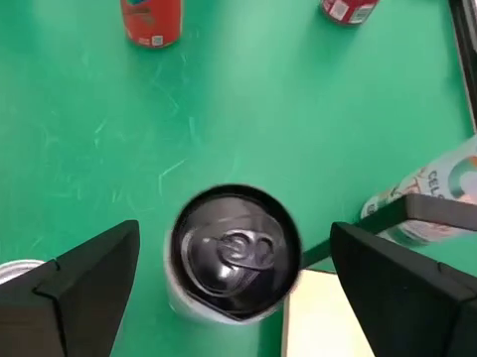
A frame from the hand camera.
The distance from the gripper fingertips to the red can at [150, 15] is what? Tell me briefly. 28.8 cm in a straight line.
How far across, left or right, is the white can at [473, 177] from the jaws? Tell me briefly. Should be 14.8 cm right.
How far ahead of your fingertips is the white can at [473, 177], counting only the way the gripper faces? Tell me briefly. 8.3 cm or so.
